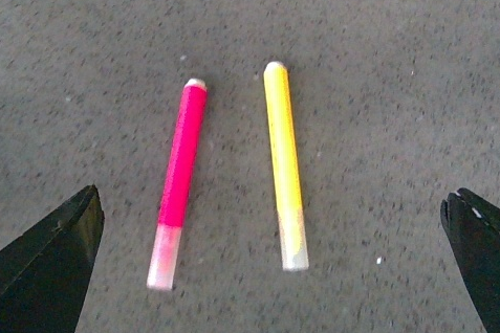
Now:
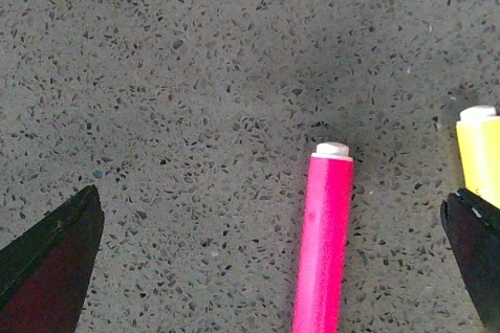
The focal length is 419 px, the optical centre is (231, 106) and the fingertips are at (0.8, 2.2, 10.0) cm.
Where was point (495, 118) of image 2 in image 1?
[282, 69]
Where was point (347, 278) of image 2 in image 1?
[201, 155]
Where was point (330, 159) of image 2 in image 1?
[192, 85]
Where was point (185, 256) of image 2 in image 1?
[111, 143]
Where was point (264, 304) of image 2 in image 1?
[153, 170]
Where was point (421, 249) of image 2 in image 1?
[243, 140]
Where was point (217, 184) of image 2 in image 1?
[133, 105]
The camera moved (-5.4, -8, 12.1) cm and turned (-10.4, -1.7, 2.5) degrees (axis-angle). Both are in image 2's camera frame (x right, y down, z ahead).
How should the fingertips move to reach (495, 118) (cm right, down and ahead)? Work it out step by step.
Same point in image 1: (282, 69)
Lens distortion: small
Corrected for the turn = (282, 69) rotated by (10.4, 1.7, -2.5) degrees = (293, -13)
Shift in x = 293 - 495 = -202 px
Pixels from centre = 293 - 231 = 62 px
Depth = (focal length · move right - pixels from centre · move ahead) / shift = (419 · (-5.4) - 62 · 12.1) / (-202) = (-2262.6 - 750.2) / (-202) = -3012.8 / (-202) = 14.9 cm
Right of the camera = (x - centre x) · depth / focal length = (495 - 231) · 14.9 / 419 = 9.4 cm
Down from the camera = (y - centre y) · depth / focal length = (118 - 106) · 14.9 / 419 = 0.4 cm
From the fingertips = (right, down, depth) - fingertips = (9.4, 0.4, 14.9) - (0.8, 2.2, 10.0) = (8.6, -1.8, 4.9) cm
Would closing now pinch that exact spot? no
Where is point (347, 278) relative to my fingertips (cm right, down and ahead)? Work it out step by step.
Same point in image 1: (201, 155)
Lens distortion: small
Corrected for the turn = (201, 155) rotated by (10.4, 1.7, -2.5) degrees = (214, 80)
Shift in y = 80 - 278 = -198 px
Pixels from centre = 80 - 106 = -26 px
Depth = (focal length · move down - pixels from centre · move ahead) / shift = (419 · (-8) - (-26) · 12.1) / (-198) = (-3352 - (-314.6)) / (-198) = -3037.4 / (-198) = 15.3 cm
Right of the camera = (x - centre x) · depth / focal length = (347 - 231) · 15.3 / 419 = 4.2 cm
Down from the camera = (y - centre y) · depth / focal length = (278 - 106) · 15.3 / 419 = 6.3 cm
From the fingertips = (right, down, depth) - fingertips = (4.2, 6.3, 15.3) - (0.8, 2.2, 10.0) = (3.4, 4.1, 5.3) cm
Would closing now pinch that exact spot? no
